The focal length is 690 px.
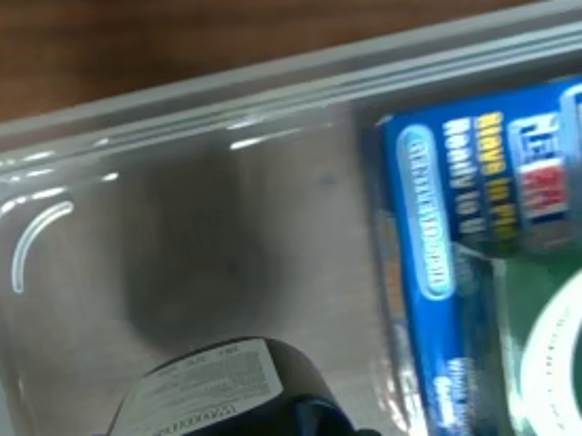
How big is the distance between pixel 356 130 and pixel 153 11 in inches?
2.74

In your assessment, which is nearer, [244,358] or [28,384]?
[244,358]

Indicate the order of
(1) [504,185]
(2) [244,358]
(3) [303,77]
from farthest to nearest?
(3) [303,77]
(1) [504,185]
(2) [244,358]

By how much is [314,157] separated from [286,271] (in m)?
0.035

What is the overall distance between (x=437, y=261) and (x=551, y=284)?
0.031 metres

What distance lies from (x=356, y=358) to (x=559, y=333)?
0.229ft

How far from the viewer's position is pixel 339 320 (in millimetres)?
213

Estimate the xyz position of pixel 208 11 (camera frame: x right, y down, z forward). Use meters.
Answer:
(-0.025, -0.061, 0.201)

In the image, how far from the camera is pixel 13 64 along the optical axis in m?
0.194

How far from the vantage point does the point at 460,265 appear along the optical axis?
0.581 feet

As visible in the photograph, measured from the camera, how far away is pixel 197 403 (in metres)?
0.099

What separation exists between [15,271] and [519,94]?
5.85 inches

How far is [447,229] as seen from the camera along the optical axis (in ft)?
0.599

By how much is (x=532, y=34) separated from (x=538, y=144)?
49mm

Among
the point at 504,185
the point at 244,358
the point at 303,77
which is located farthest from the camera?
the point at 303,77

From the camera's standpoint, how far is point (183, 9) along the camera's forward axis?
0.200 metres

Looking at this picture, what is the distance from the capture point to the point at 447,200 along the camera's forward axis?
0.182 metres

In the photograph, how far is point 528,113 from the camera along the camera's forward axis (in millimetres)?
184

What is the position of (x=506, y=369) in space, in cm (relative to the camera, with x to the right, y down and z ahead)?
(4.8, 3.4, 16.2)

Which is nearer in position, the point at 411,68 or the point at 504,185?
the point at 504,185

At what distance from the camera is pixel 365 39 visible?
0.685 feet

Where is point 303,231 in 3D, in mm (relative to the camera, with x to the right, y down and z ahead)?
(3, 4, 210)
